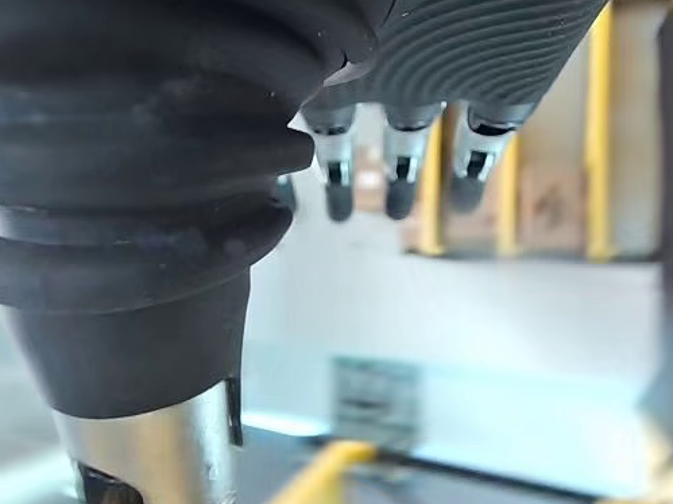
Input: Along the viewing direction, how far away is pixel (146, 483)?
Output: 84 mm
Input: what depth is pixel (519, 35) at
Output: 75 mm
Input: From the camera's point of view, which is nearer: pixel (464, 72) or pixel (113, 233)?
Output: Pixel (113, 233)
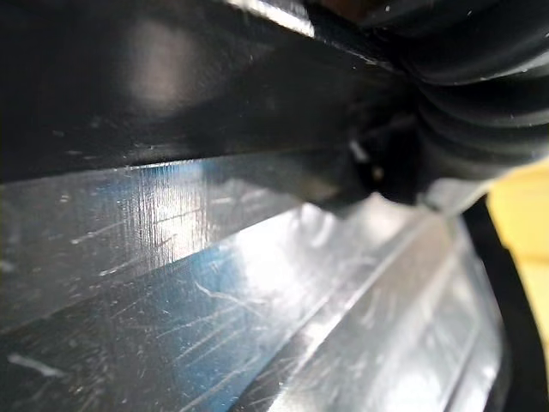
Input: Along the viewing direction, how far away is pixel (45, 169)?
Output: 42 mm
Input: what depth is pixel (64, 354) at
Output: 40 mm
Input: From the camera's point of view, which is nearer: pixel (15, 227) or pixel (326, 185)?
Output: Pixel (15, 227)
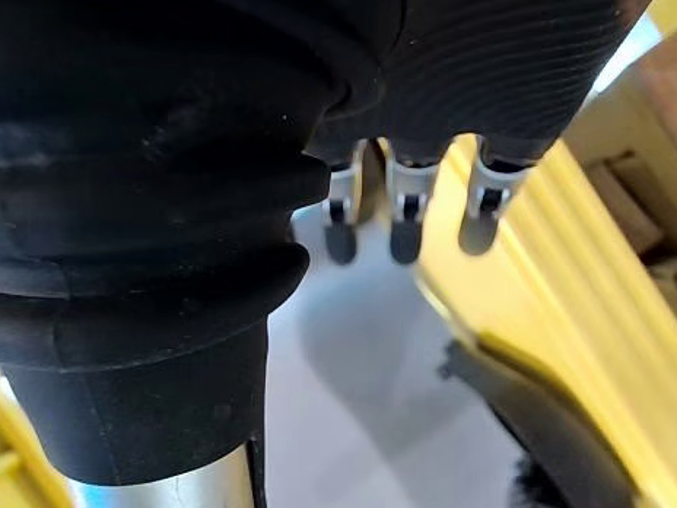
Input: Along the viewing direction, how far away is pixel (197, 413)?
Output: 79 mm
Input: what depth is pixel (231, 301) at
Output: 69 mm
Input: From the camera's point of view, which is nearer: pixel (420, 213) or pixel (342, 22)?
Output: Pixel (342, 22)
